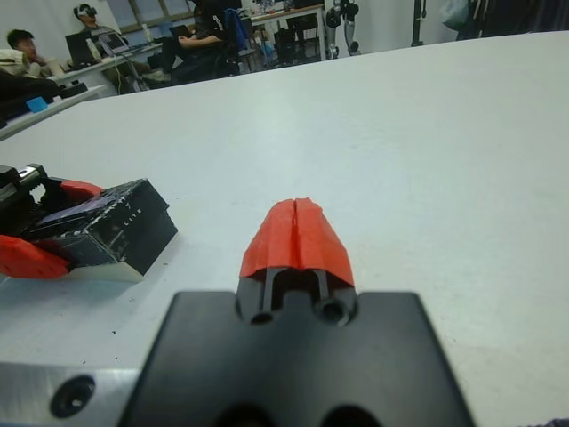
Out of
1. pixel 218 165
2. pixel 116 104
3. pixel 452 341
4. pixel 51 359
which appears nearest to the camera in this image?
pixel 452 341

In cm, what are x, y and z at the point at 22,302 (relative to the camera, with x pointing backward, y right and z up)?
(-16.8, -17.6, -4.6)

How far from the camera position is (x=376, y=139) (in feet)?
0.820

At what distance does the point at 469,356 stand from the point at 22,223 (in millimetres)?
270

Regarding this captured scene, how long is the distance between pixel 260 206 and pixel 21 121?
3.049 ft

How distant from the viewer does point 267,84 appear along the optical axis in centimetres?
49.2

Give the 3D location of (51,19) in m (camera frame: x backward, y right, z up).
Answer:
(-2.036, -1.964, 1.714)

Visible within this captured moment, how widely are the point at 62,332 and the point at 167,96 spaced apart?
57.7cm

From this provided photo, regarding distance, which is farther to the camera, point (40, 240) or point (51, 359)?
point (40, 240)

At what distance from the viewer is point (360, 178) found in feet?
0.673

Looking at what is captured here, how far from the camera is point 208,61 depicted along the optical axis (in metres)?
1.954

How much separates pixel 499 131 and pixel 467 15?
256.7 centimetres

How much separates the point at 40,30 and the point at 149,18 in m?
1.216

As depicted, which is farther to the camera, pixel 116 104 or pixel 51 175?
pixel 116 104

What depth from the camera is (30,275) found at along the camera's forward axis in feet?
0.538

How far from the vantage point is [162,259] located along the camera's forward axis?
175mm

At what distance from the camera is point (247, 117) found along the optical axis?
37.0cm

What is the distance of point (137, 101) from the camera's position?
0.592 meters

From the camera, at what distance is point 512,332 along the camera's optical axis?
0.102 m

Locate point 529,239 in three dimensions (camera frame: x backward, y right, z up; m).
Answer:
(-0.134, 0.120, -0.005)

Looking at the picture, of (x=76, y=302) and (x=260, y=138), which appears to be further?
(x=260, y=138)

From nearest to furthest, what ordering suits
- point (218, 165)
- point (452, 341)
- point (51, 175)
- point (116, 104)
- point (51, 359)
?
1. point (452, 341)
2. point (51, 359)
3. point (218, 165)
4. point (51, 175)
5. point (116, 104)

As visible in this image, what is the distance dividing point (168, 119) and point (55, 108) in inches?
25.12
